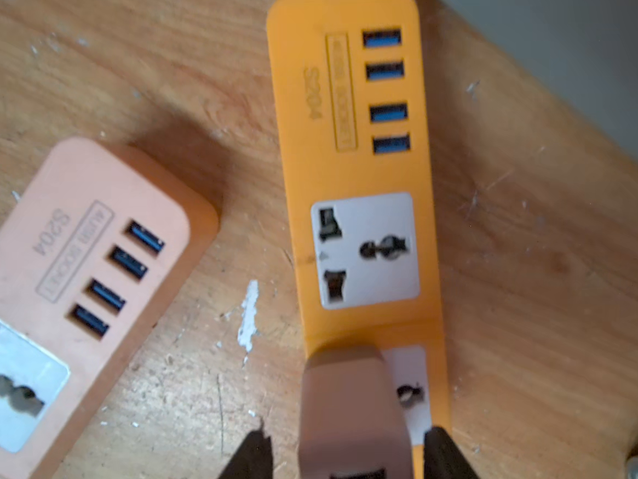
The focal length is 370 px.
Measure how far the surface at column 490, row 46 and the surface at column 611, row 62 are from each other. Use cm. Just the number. 5.1
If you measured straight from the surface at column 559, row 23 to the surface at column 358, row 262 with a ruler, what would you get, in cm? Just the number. 12.3
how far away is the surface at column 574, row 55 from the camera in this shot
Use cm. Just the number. 14.2
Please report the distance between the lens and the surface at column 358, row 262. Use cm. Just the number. 12.2
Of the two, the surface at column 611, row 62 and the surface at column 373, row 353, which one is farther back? surface at column 611, row 62
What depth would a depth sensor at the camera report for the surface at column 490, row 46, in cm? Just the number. 14.5
